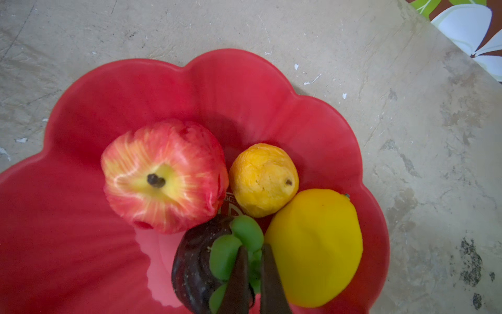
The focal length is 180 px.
### If the photo were rotated 90 degrees clockwise, which would be further left: the red apple or the bigger lemon at x=315, y=245?
[A] the red apple
[B] the bigger lemon
B

### To narrow the gap between the red apple and the small yellow lemon at x=263, y=179 by nudging only the small yellow lemon at x=263, y=179, which side of the small yellow lemon at x=263, y=179 do you touch, left or right, in the camera's view?
[A] left
[B] right
B

### Pick the item nearer the photo's right edge: the red apple or the small yellow lemon at x=263, y=179?
[A] the small yellow lemon
[B] the red apple
A

### If y counts upward from the bottom of the image, does max(y of the small yellow lemon at x=263, y=179, y of the bigger lemon at x=315, y=245) equal the y of the small yellow lemon at x=263, y=179?
[A] yes
[B] no
A

